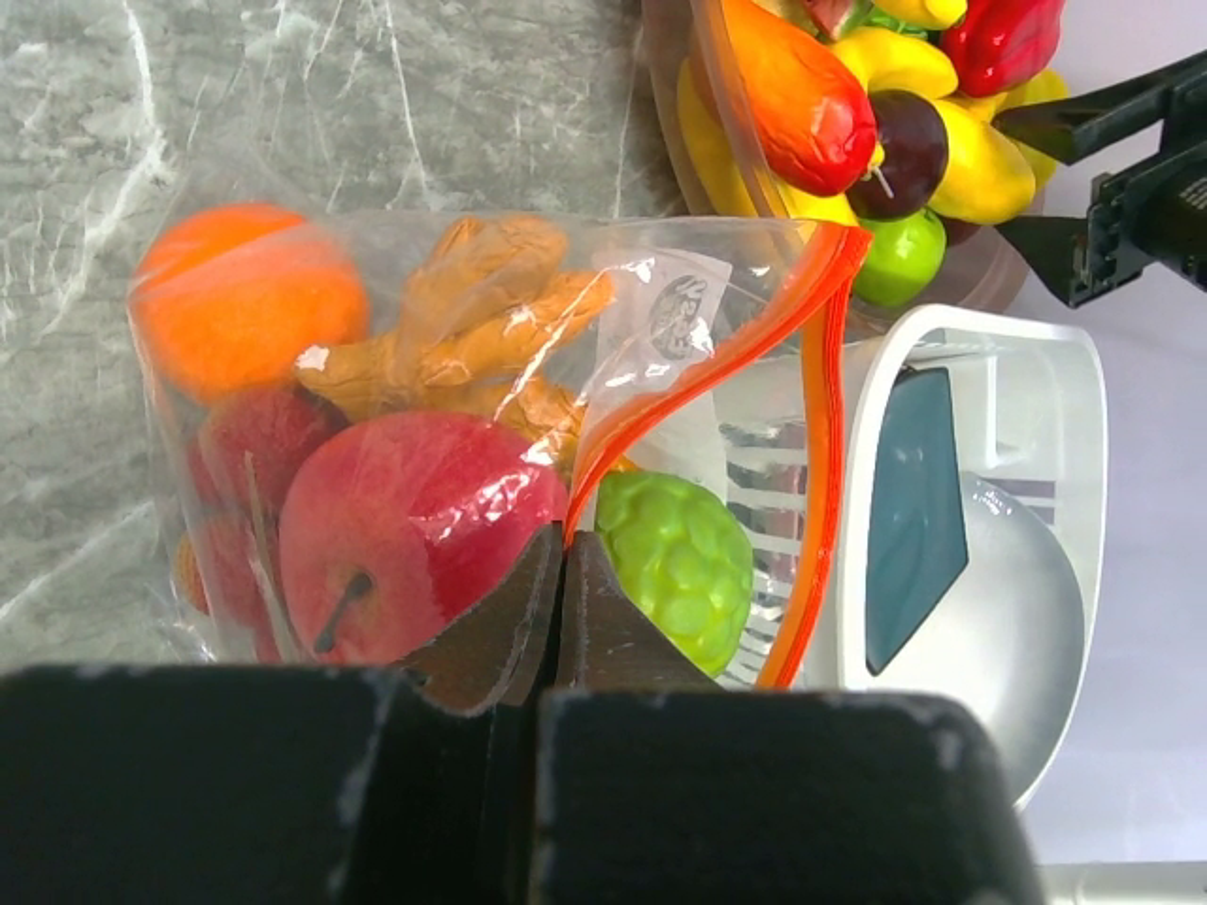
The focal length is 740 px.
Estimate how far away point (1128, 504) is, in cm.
63.5
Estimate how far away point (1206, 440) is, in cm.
59.2
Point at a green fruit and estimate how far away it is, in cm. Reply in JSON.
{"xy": [681, 555], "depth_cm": 21.8}
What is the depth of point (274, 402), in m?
0.21
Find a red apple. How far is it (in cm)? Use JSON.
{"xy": [412, 513], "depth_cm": 17.3}
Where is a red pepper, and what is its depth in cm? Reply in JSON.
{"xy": [1004, 42], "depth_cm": 46.0}
